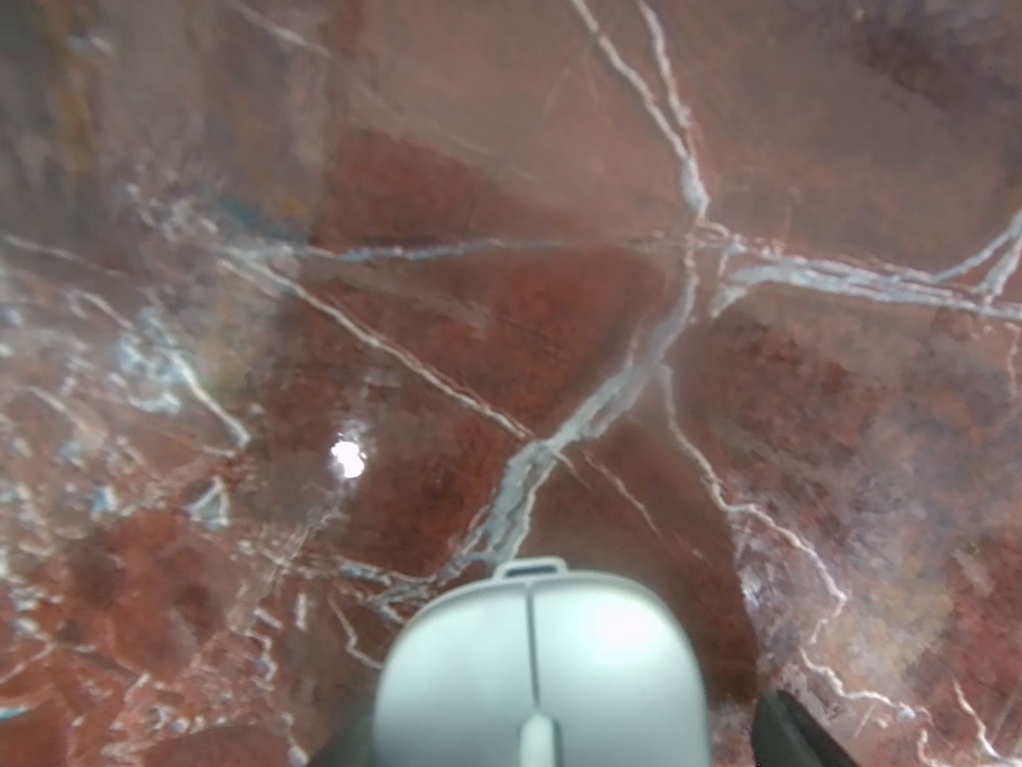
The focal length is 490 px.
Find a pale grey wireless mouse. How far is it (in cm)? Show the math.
Pixel: (545, 656)
Endpoints: (373, 714), (706, 714)
Span in the image = 706 - 373 = 333 px
Real span ≈ 5.2 cm
Distance = focal length × real span / span in the image = 490 × 5.2 / 333 = 7.7 cm
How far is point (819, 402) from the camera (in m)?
0.085
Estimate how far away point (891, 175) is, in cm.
7.6
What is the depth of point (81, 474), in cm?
8.1
